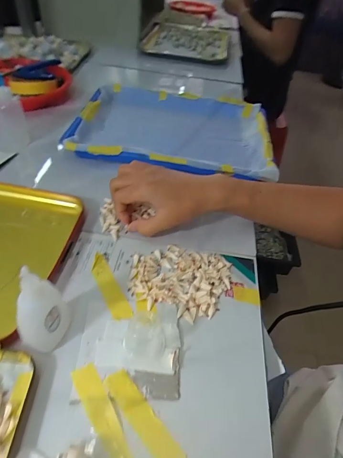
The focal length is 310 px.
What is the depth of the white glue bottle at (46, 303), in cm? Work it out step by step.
Edge pixels: (25, 265), (50, 351)
Physical size ~ 7.5 cm
Apparent size = sqrt((50 - 25)**2 + (351 - 265)**2) = 90 px
Depth = focal length * physical size / apparent size = 310 * 7.5 / 90 = 25.8 cm
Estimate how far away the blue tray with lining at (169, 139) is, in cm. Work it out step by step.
Edge pixels: (60, 137), (278, 169)
Physical size ~ 38.2 cm
Apparent size = sqrt((278 - 60)**2 + (169 - 137)**2) = 220 px
Depth = focal length * physical size / apparent size = 310 * 38.2 / 220 = 53.8 cm
